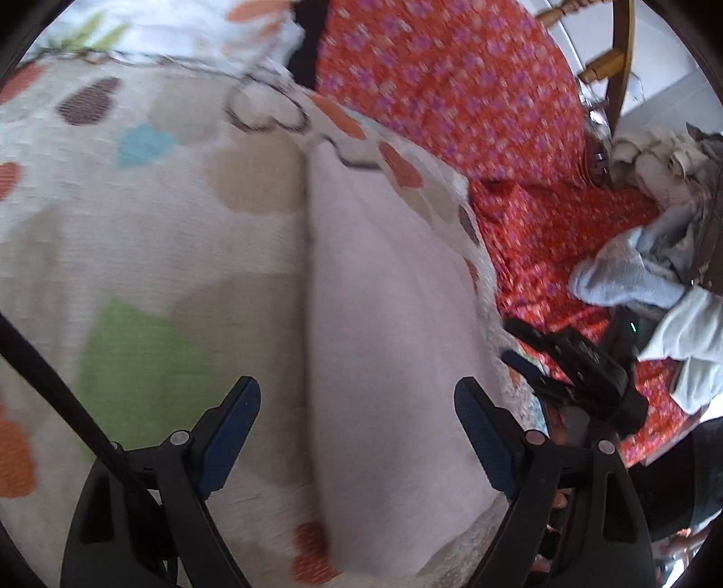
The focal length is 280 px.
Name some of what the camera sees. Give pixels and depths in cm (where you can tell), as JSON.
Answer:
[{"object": "pale pink garment", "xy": [389, 344]}, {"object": "heart-patterned quilt", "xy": [136, 235], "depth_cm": 11.8}]

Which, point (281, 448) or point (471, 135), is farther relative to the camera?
point (471, 135)

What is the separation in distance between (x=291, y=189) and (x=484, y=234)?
411mm

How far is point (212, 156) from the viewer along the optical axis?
168mm

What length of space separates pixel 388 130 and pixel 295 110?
0.668 ft

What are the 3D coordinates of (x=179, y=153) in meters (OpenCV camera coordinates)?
(-0.131, -0.110, 0.151)

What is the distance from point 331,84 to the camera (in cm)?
34.4

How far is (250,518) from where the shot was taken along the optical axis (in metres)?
0.099

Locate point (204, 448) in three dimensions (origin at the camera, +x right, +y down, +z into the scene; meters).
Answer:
(-0.047, 0.045, 0.068)

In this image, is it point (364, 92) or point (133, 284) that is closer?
point (133, 284)

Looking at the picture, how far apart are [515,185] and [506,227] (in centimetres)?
12.5

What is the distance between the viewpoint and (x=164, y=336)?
113mm

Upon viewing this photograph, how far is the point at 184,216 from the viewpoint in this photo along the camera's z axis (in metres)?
0.141

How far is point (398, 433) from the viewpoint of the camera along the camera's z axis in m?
0.127

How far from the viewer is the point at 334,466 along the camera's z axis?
116mm

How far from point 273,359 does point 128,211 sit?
0.421 ft

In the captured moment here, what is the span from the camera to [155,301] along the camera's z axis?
0.116m

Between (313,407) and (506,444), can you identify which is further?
(313,407)
